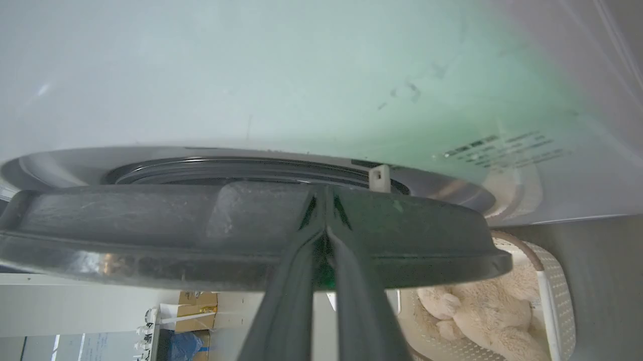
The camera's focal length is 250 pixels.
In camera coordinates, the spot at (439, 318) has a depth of 49.4 cm.
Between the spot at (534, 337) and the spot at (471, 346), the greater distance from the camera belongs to the spot at (471, 346).
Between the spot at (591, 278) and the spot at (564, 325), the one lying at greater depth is the spot at (591, 278).
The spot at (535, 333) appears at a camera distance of 37.5 cm.
